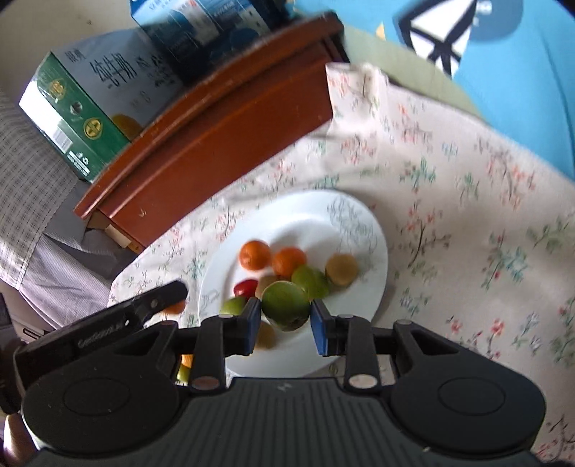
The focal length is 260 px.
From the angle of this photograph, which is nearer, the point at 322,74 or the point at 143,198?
the point at 322,74

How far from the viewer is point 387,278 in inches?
8.10

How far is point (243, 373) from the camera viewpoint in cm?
20.9

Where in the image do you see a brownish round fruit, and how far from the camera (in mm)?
(341, 268), 207 mm

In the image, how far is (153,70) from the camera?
15.82 inches

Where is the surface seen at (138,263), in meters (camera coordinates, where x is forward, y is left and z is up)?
(0.454, 0.276, -0.042)

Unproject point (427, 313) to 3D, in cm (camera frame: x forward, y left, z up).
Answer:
(17.1, -10.5, -5.3)

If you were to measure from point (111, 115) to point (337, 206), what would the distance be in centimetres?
31.6

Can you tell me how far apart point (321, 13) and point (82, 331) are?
0.391m

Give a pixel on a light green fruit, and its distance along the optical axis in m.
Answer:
[311,280], 0.214 m

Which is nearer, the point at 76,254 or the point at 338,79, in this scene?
the point at 338,79

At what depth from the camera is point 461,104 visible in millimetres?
138

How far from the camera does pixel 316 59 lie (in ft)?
0.947

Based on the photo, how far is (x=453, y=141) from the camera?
0.173 metres

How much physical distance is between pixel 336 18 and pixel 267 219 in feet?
0.898

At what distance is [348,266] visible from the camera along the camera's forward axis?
0.678ft

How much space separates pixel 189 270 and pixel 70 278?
429 millimetres

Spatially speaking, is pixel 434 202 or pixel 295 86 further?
pixel 295 86

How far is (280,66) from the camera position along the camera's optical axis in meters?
0.288

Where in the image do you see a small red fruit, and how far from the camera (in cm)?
(245, 287), 25.3 cm
